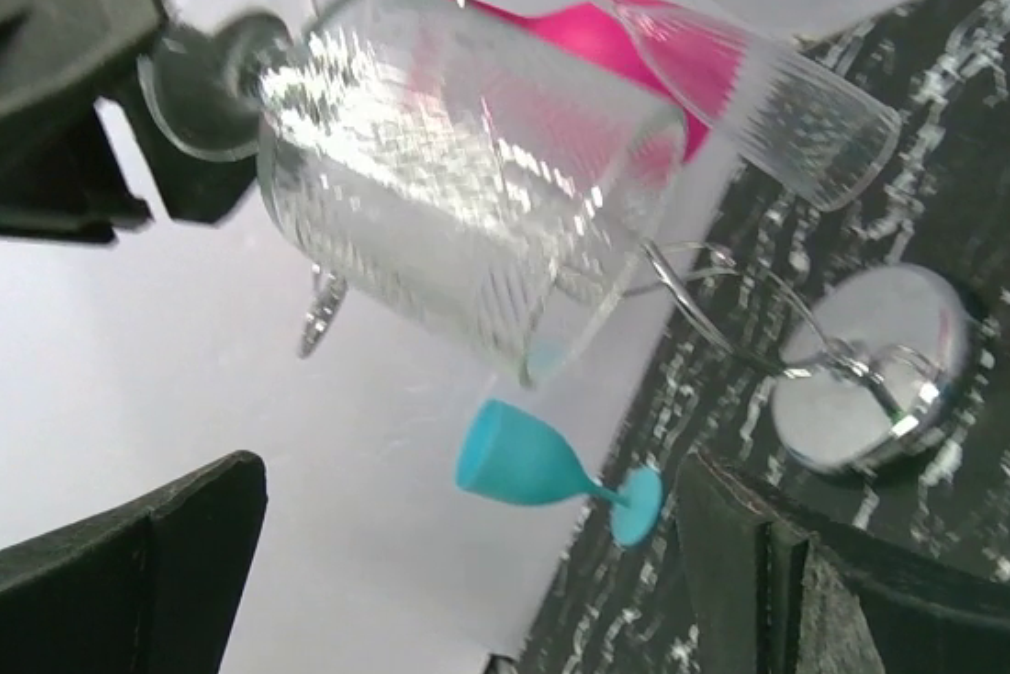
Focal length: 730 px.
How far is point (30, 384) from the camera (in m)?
0.644
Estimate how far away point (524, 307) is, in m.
0.134
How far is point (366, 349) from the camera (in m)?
0.717
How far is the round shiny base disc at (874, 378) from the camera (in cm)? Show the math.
Actual span ≈ 13.3 cm
Edges: (830, 472), (927, 270)
Span in pixels = √((927 − 830)² + (472 − 270)²) = 224 px
Distance = focal length × actual span ÷ span in pixels = 730 × 13.3 ÷ 224 = 43.3 cm
